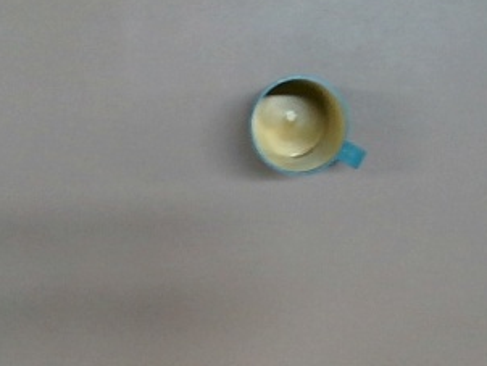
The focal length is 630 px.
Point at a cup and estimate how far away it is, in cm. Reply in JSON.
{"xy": [300, 115], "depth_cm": 60.6}
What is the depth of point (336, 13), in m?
0.589
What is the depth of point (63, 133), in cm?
60.4
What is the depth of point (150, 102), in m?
0.601
